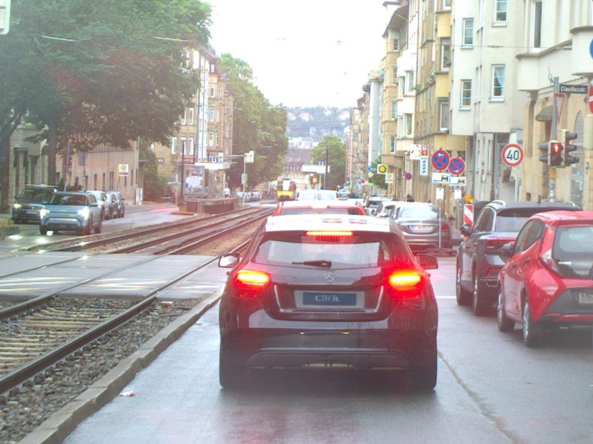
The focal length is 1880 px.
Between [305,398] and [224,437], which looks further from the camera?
[305,398]

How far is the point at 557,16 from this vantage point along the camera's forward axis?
58.3 m

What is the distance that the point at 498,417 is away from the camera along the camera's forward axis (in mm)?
13158

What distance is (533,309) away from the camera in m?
20.4

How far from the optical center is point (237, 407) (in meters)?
14.2

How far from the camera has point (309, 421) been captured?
41.8 ft

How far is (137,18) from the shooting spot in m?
71.1

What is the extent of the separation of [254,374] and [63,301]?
40.6 ft

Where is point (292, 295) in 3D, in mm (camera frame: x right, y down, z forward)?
(-33, 568, 14609)

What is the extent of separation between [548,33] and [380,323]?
4575cm

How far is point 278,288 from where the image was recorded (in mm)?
14510

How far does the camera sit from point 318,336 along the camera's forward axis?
1449 cm

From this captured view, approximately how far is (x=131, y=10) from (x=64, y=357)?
178 ft

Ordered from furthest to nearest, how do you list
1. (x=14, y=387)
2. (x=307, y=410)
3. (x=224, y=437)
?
(x=14, y=387)
(x=307, y=410)
(x=224, y=437)

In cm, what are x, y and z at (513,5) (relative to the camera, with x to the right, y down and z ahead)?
(789, -780, 6798)

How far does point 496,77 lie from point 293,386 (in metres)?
55.6

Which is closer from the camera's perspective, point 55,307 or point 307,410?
point 307,410

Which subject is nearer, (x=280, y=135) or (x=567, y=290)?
(x=280, y=135)

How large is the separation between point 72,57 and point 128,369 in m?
50.9

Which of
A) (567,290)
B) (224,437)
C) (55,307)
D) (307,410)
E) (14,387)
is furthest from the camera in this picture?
(55,307)

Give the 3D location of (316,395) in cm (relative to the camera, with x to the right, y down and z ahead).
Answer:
(15, 134, 1455)

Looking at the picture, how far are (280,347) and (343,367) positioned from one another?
1.75 ft

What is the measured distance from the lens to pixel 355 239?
48.0ft
